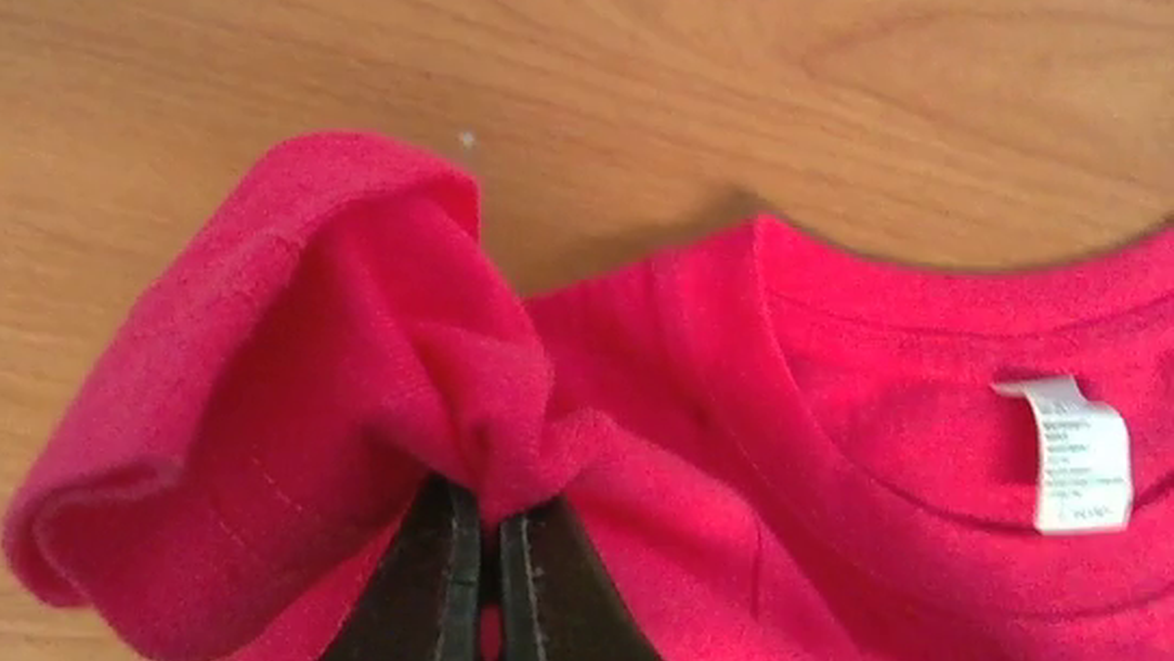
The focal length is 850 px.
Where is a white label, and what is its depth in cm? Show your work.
Pixel: (1071, 449)
Edges: (1053, 378), (1096, 530)
Size in the image = √((1096 - 1053)² + (530 - 378)²) = 158 px
Physical size ≈ 3.8 cm
Depth = focal length · physical size / size in the image = 850 · 3.8 / 158 = 20.4 cm
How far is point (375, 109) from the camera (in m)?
0.221
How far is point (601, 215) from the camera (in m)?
0.219
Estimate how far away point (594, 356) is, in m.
0.212
